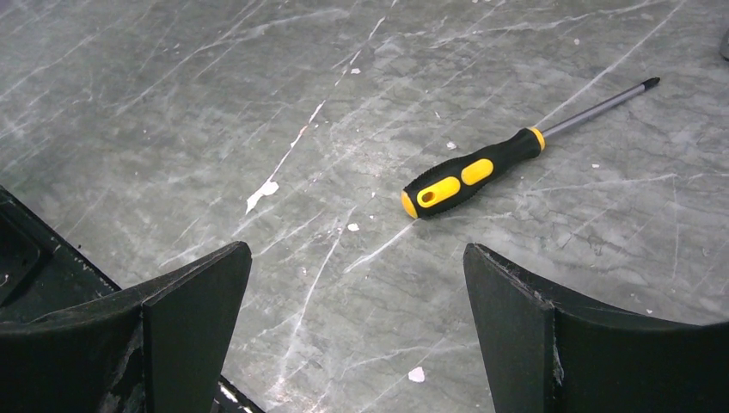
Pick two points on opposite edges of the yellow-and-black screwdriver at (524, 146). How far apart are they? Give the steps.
True span ≈ 20.2 cm
Edge pixels: (403, 207), (659, 79)
Apparent span = √((659 − 403)² + (207 − 79)²) = 286 px
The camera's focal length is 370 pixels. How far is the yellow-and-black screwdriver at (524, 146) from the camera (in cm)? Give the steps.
Distance = focal length × true span / apparent span = 370 × 20.2 / 286 = 26.1 cm
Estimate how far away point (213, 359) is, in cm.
11.6
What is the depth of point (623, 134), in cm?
25.4
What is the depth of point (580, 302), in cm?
8.5
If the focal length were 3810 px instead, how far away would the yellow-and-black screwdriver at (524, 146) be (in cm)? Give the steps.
Distance = focal length × true span / apparent span = 3810 × 20.2 / 286 = 269.1 cm
